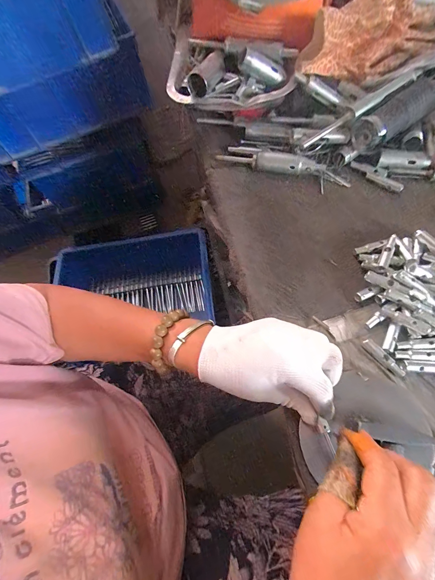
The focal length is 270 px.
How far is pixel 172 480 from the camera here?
336 millimetres

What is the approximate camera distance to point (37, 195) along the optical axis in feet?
2.772

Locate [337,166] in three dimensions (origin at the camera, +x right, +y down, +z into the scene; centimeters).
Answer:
(17.6, -17.3, 41.2)

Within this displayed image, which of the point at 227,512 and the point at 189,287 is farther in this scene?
the point at 189,287

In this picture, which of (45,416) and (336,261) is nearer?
(45,416)

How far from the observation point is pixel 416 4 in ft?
1.257

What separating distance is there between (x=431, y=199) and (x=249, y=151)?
264 mm

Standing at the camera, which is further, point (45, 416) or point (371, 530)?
point (45, 416)

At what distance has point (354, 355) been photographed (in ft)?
0.954

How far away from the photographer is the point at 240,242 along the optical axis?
370mm

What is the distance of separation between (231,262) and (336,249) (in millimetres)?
137

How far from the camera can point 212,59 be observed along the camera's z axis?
42.6 cm

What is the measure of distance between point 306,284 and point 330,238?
7.6 cm

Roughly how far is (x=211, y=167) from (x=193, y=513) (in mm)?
523

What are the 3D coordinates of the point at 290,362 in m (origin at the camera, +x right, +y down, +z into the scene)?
(0.065, 0.067, 0.231)

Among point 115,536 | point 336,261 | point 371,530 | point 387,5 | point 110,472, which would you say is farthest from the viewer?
point 387,5

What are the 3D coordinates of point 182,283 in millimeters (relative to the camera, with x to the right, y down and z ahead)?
(-87, -8, 698)

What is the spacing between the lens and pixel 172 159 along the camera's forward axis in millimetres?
529

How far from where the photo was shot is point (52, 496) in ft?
0.657

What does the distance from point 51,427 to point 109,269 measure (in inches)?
19.07

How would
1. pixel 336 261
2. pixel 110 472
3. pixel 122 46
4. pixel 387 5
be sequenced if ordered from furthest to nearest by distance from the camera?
pixel 122 46 → pixel 387 5 → pixel 336 261 → pixel 110 472

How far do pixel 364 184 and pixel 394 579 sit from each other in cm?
42.9

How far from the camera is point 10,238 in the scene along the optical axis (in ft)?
3.398
